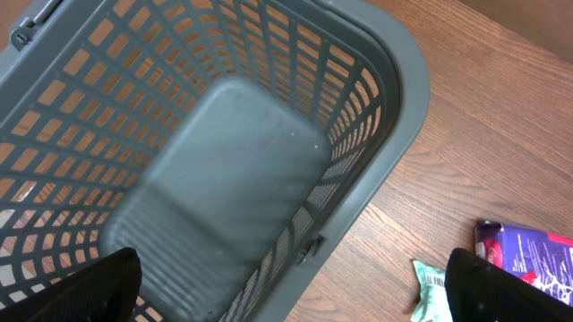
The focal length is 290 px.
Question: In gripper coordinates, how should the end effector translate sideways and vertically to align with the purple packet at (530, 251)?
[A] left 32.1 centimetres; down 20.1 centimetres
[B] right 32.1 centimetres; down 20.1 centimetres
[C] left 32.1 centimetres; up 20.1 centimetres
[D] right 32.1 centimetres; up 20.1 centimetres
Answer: B

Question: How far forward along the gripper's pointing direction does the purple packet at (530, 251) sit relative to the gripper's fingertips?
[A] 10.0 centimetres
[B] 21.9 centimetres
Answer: B

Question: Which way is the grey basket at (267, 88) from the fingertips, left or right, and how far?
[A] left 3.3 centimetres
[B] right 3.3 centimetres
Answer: A

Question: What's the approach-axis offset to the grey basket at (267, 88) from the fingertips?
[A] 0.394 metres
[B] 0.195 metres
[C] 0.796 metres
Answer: A

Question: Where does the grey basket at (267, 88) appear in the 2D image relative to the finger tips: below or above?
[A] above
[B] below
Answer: A

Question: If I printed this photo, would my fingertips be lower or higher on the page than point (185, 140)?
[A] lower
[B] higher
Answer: A

